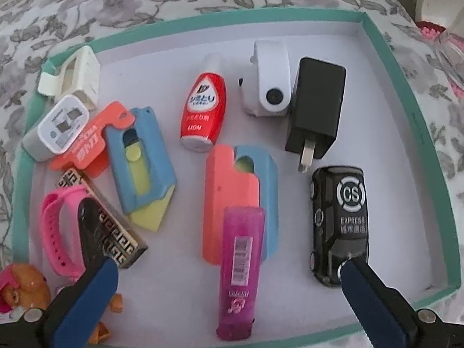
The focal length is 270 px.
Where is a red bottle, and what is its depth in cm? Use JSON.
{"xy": [204, 110], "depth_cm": 16.8}
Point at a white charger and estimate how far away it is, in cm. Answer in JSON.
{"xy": [267, 70], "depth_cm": 14.6}
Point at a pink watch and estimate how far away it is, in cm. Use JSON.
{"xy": [62, 262], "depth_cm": 15.6}
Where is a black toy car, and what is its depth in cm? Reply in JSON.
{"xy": [338, 193], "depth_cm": 13.8}
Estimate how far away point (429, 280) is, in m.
0.143
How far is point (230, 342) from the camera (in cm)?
14.4
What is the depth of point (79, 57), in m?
0.182
